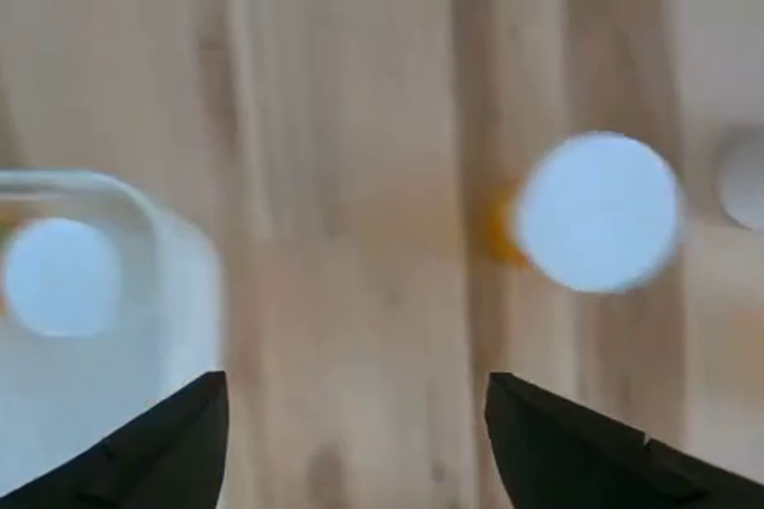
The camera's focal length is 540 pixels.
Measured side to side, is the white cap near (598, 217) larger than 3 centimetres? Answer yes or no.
yes

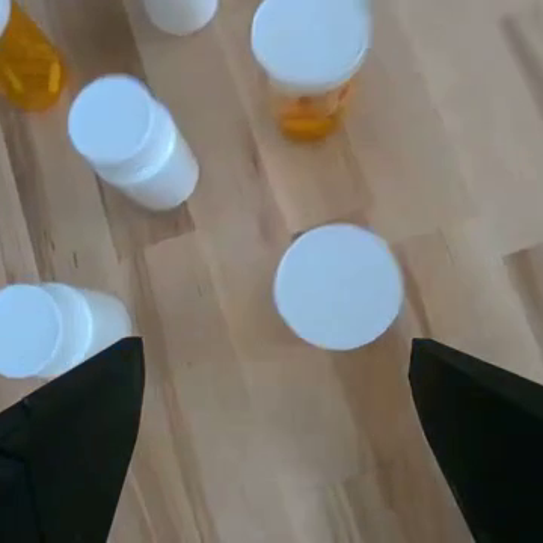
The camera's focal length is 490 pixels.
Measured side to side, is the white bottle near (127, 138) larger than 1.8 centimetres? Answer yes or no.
yes

